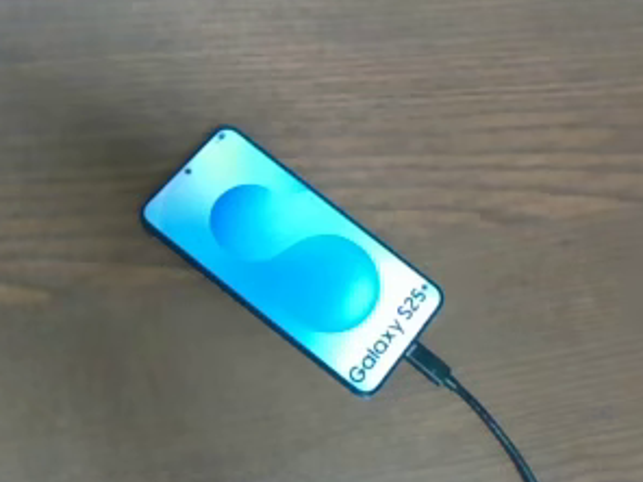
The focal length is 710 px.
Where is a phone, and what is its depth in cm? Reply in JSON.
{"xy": [305, 265], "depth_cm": 37.6}
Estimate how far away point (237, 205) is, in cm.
37.9
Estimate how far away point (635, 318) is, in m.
0.411
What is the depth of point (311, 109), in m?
0.415
